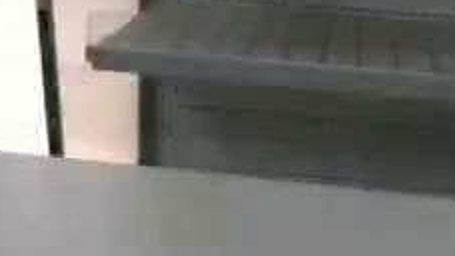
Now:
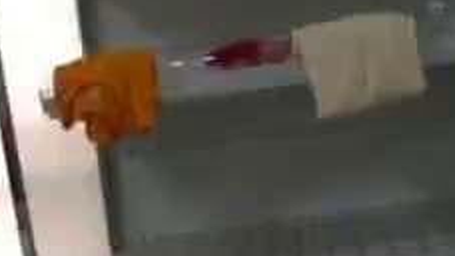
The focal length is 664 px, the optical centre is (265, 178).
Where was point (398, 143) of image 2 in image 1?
out of view
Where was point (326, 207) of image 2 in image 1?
[396, 1]
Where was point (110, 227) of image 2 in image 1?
out of view
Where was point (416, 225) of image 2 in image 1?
out of view
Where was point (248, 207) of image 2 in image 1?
out of view
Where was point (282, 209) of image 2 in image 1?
out of view
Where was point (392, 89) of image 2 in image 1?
out of view
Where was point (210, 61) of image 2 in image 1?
out of view
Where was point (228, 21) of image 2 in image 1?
out of view
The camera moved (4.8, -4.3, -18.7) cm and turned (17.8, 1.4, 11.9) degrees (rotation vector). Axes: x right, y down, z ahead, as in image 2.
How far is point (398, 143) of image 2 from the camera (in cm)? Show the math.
Same point in image 1: out of view, so can't triangulate
Estimated depth ≈ 150.3 cm
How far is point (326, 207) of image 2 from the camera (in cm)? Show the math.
Same point in image 1: (396, 1)
Lens distortion: small
Without the rotation = (396, 1) rotated by (-17.8, -1.4, -11.9) degrees = (358, 190)
Disparity in x = 358 - 326 = 32 px
Pixels from centre = 358 - 265 = 93 px
Depth = (focal length × move right - pixels from centre × move ahead) / disparity = (664 × 4.8 - 93 × (-18.7)) / 32 = (3187.2 - (-1739.1)) / 32 = 4926.3 / 32 = 153.9 cm
